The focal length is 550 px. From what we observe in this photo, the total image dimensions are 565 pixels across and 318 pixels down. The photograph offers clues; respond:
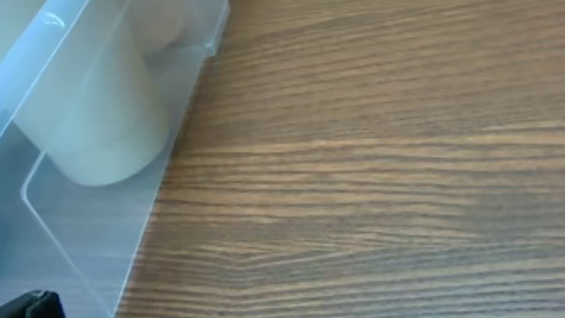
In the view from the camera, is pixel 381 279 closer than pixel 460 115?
Yes

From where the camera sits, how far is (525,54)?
0.310 meters

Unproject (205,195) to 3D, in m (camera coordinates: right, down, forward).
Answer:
(-0.042, 0.020, 0.307)

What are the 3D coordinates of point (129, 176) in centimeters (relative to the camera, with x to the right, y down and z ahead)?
(-7.7, 0.9, 28.3)

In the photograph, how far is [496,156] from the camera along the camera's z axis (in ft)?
0.885

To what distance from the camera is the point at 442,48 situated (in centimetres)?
33.4

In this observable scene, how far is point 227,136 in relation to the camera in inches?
13.13

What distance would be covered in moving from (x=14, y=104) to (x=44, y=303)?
10.5cm

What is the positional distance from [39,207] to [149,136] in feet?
0.321

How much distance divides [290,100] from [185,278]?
0.411 ft

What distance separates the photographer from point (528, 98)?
289 mm

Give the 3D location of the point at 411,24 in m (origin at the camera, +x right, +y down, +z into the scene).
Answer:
(0.087, -0.090, 0.358)

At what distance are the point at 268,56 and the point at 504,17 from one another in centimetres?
15.8

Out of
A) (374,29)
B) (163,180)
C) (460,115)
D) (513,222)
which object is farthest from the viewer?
(374,29)

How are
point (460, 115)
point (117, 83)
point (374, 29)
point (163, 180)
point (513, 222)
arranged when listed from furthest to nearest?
point (374, 29)
point (163, 180)
point (460, 115)
point (117, 83)
point (513, 222)

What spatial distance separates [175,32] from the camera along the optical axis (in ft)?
1.090

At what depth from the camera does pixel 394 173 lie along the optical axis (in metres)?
0.281

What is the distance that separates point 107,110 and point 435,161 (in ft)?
0.535

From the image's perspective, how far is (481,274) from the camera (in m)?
0.233

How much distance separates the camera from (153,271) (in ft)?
0.929

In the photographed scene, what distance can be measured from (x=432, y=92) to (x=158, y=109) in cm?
15.5

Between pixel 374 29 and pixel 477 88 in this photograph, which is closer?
pixel 477 88

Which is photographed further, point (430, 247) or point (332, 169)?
point (332, 169)
